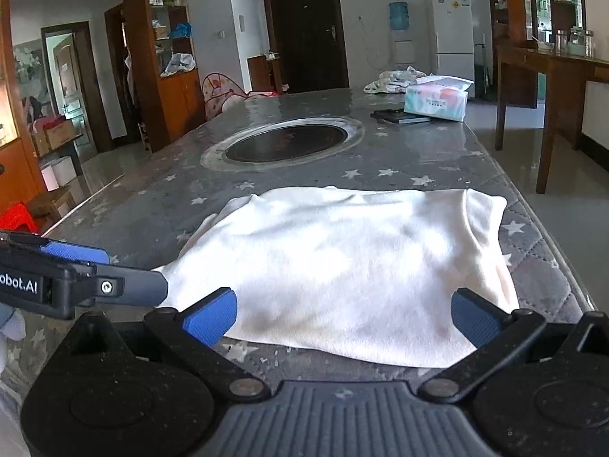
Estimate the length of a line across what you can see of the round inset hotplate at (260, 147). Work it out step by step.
True span ≈ 31.3 cm
Endpoints: (201, 158), (363, 130)
Span in the image = √((363 - 201)² + (158 - 130)²) = 164 px
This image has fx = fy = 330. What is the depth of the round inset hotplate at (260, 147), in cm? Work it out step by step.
Depth = focal length × true span / span in the image = 330 × 31.3 / 164 = 63.0 cm
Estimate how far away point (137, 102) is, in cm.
318.7
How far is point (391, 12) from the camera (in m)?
3.784
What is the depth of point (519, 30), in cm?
322.5
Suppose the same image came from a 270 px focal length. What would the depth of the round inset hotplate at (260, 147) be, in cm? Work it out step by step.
Depth = focal length × true span / span in the image = 270 × 31.3 / 164 = 51.5 cm
